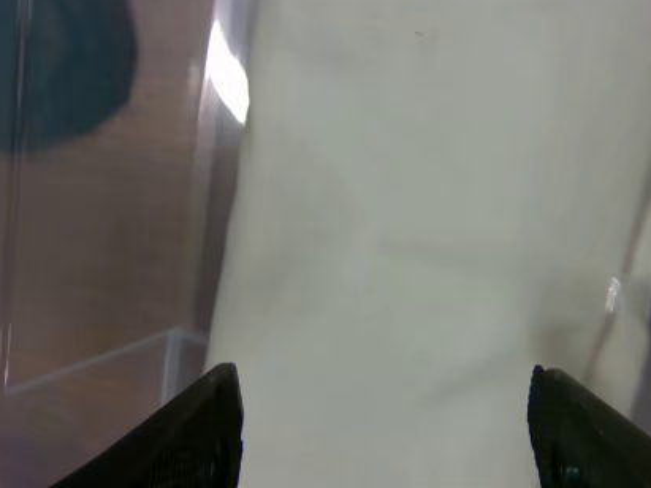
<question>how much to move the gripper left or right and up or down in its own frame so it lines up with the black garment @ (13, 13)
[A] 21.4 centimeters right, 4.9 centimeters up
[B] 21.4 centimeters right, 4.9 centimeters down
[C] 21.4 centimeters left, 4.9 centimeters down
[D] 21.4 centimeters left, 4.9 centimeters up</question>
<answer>[D] 21.4 centimeters left, 4.9 centimeters up</answer>
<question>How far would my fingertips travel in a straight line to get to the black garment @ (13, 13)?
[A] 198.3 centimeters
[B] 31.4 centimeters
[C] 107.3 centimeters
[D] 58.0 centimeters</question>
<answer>[B] 31.4 centimeters</answer>
